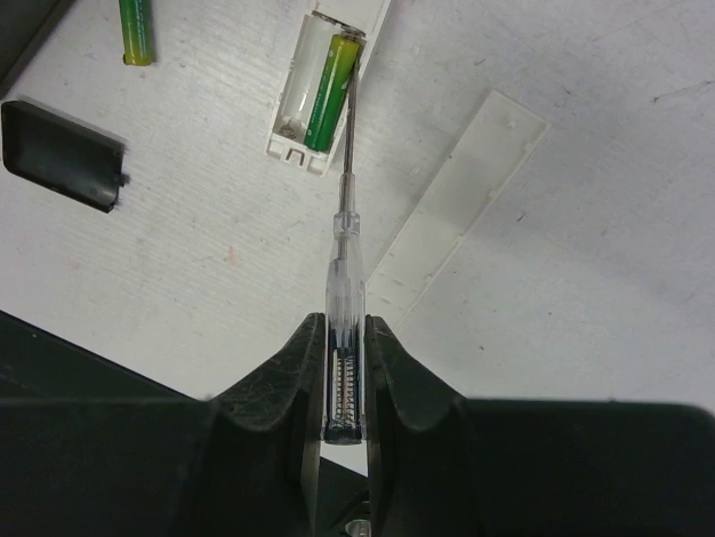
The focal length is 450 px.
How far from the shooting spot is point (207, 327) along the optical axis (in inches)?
10.75

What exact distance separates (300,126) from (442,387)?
14.5 centimetres

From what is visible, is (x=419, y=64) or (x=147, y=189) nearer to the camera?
(x=419, y=64)

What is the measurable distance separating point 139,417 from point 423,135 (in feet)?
0.600

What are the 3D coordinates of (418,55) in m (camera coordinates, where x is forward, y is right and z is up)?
(0.180, 0.025, 0.086)

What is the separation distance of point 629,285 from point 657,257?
18 mm

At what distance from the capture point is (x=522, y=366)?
25.5 cm

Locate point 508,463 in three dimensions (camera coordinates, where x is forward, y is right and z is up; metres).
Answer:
(0.031, 0.011, -0.014)

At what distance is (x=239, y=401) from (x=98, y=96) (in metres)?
0.194

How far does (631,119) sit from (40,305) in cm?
34.1

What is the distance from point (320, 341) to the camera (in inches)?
4.54

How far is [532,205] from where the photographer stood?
0.206 meters

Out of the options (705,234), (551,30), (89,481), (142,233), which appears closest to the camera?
(89,481)

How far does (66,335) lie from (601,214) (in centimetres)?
32.5

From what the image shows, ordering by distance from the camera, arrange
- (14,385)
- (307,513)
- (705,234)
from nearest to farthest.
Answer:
1. (307,513)
2. (705,234)
3. (14,385)

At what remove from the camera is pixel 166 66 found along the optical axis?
195 millimetres

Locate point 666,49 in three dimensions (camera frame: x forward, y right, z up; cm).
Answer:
(16.8, 11.6, 8.2)

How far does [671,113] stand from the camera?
0.586ft

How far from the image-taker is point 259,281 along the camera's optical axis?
0.818 ft

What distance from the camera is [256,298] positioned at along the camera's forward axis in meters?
0.256

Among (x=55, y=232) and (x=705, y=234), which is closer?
(x=705, y=234)

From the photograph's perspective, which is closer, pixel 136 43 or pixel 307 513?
pixel 307 513

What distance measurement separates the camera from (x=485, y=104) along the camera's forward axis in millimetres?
183
